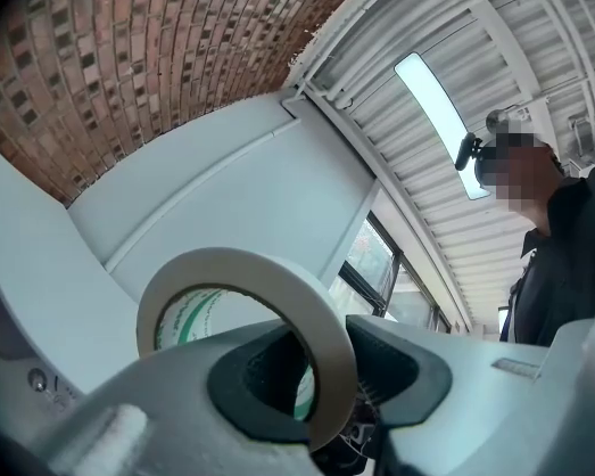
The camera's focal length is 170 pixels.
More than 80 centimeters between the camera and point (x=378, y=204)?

yes

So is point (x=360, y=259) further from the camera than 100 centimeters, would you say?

yes

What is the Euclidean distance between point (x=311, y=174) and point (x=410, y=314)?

about 233 centimeters

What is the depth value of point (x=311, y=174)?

about 124 centimeters

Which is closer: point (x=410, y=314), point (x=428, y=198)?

point (x=428, y=198)

